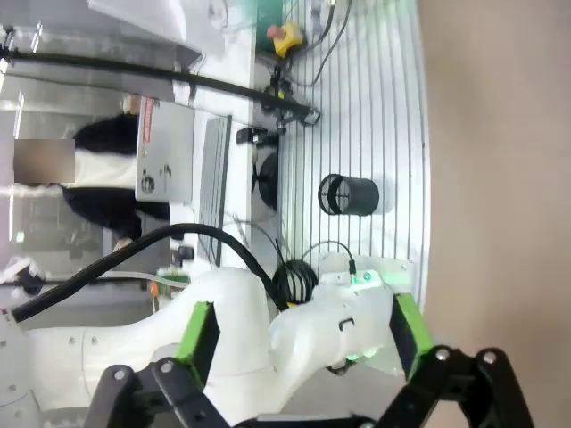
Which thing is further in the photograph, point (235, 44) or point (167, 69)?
point (235, 44)

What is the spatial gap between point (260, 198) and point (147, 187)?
0.372 metres

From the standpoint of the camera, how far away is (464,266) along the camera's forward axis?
0.365 m

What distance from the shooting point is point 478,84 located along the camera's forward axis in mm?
336

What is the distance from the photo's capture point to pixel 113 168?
1.328 meters

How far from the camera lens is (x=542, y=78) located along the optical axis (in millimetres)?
265

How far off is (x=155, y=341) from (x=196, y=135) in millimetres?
855

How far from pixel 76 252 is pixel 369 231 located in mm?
2344

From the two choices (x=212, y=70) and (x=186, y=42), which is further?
(x=212, y=70)

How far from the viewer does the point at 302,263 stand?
749 millimetres

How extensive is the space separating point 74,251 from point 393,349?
7.918 ft

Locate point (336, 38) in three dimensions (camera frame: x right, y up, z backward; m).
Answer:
(0.126, 0.450, -0.700)

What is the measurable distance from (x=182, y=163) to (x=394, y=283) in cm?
77.9

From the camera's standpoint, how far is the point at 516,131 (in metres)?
0.305

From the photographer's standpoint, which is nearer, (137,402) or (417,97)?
(137,402)

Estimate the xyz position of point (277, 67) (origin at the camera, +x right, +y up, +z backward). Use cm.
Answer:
(-2.6, 44.1, -85.1)

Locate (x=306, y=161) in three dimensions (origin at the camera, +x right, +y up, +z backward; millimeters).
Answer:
(51, 146, -784)

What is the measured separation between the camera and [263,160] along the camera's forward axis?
2.801ft

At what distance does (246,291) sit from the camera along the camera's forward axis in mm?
388

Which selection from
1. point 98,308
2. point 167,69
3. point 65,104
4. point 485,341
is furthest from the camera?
point 98,308

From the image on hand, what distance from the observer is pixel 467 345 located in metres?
0.351

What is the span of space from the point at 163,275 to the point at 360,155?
2.797ft

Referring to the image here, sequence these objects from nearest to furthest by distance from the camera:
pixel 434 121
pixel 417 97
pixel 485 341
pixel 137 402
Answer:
pixel 137 402
pixel 485 341
pixel 434 121
pixel 417 97
